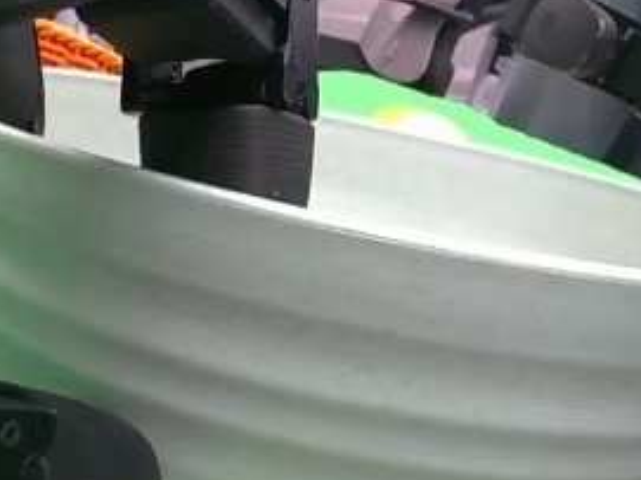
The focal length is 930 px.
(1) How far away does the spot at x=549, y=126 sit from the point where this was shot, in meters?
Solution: 1.410 m
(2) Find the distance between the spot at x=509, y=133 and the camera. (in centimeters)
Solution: 88.2 cm
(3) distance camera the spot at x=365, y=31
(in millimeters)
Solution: 2040 mm
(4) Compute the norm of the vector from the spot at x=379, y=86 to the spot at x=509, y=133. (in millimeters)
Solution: 137 mm
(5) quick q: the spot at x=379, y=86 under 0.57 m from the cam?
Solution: no
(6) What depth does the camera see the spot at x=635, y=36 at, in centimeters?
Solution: 30.3 cm
